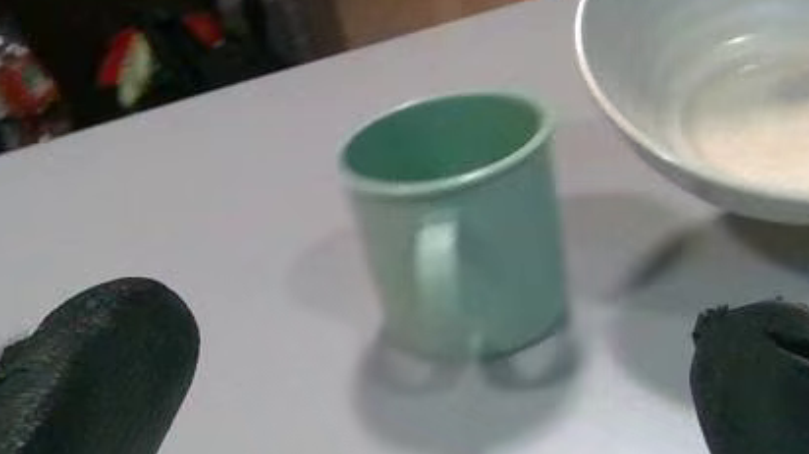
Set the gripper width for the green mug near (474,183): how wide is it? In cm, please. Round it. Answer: 7 cm
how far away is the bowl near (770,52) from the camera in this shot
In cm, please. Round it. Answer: 33 cm
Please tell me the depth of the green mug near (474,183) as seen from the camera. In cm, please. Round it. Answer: 26 cm
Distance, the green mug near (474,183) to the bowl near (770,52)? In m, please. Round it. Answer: 0.16 m
